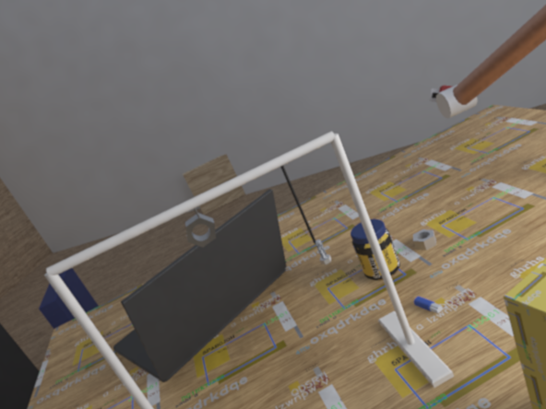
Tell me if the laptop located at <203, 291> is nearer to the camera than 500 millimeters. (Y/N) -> N
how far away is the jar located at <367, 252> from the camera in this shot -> 816 millimeters
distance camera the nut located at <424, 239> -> 861 millimeters
